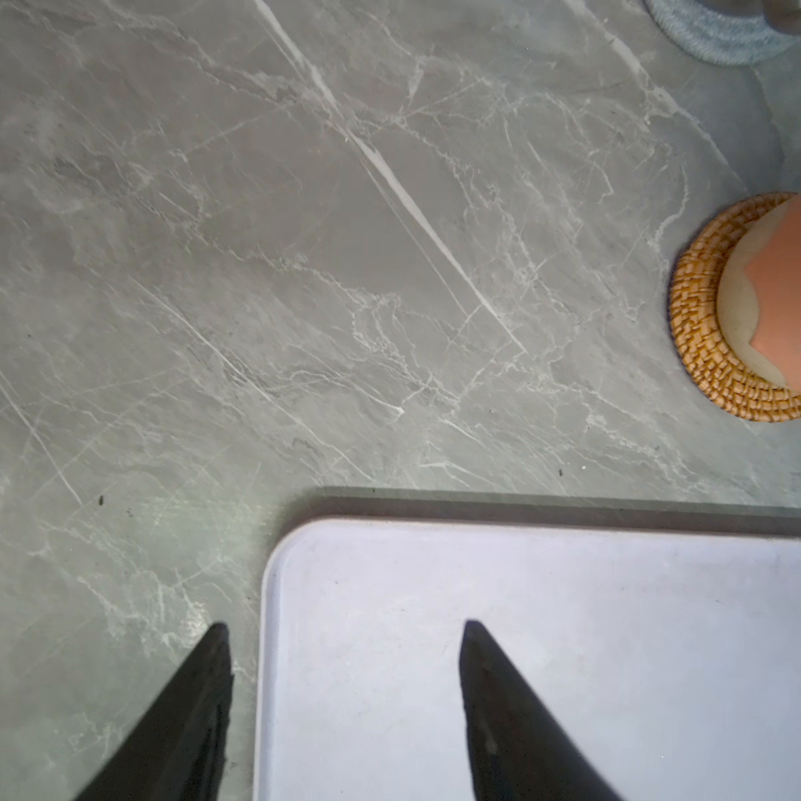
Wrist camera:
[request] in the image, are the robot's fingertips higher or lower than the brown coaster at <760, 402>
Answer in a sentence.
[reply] The robot's fingertips are lower in the image.
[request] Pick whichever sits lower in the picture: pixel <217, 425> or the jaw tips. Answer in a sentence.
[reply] In the picture, the jaw tips appear lower than pixel <217, 425>.
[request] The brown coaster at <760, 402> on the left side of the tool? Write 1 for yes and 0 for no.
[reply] 0
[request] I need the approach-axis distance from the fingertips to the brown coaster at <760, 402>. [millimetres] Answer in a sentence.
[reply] The approach-axis offset between the TCP and the brown coaster at <760, 402> is 140 mm.
